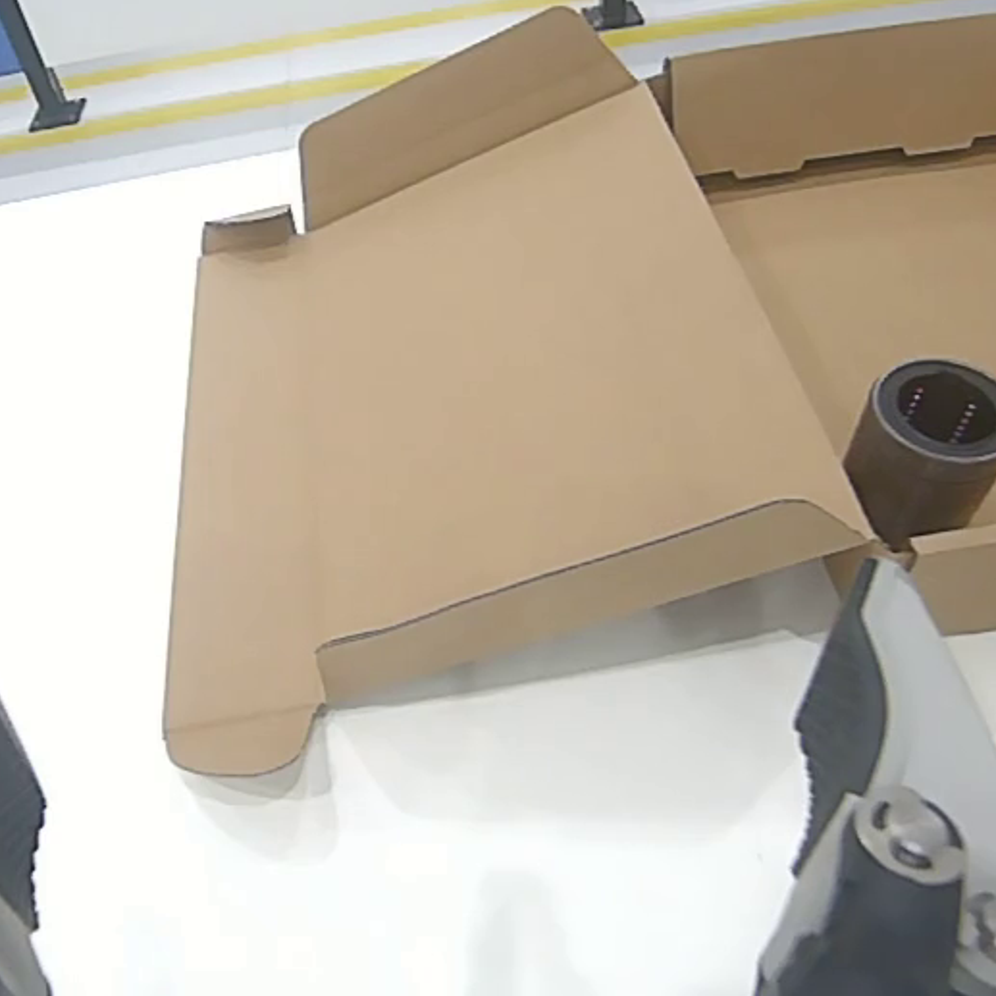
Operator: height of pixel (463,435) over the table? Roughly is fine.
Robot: 3 centimeters.
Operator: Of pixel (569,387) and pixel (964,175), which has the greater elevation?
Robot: Pixel (569,387).
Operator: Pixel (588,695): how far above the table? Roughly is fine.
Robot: 0 centimeters.
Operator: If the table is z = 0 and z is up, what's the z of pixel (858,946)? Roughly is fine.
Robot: 25 centimeters.
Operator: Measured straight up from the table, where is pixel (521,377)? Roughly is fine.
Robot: 4 centimeters.
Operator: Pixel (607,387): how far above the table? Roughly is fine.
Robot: 5 centimeters.
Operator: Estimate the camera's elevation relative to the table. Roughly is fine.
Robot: 33 centimeters.
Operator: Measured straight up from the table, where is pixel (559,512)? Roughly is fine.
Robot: 4 centimeters.
